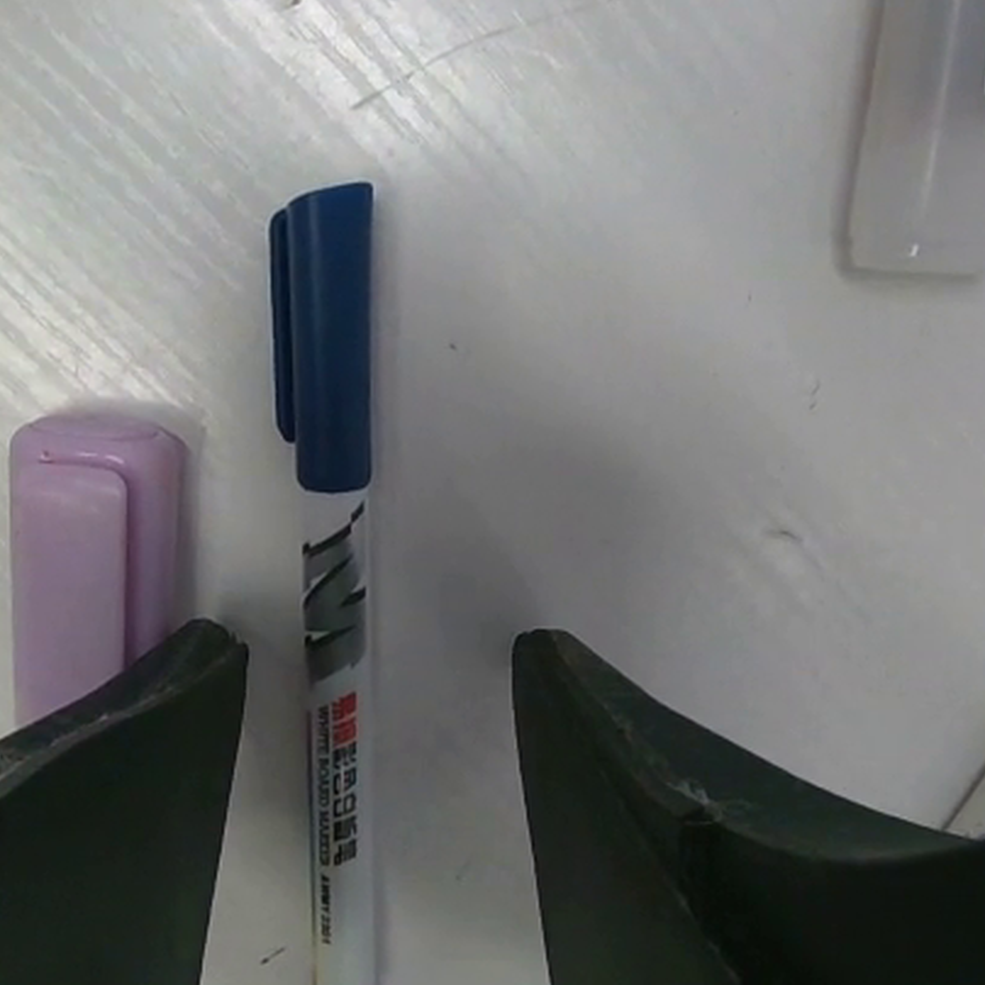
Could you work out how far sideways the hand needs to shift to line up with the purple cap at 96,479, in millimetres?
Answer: 37 mm left
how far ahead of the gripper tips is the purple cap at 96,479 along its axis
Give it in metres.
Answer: 0.006 m
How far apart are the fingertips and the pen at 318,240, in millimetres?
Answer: 61 mm
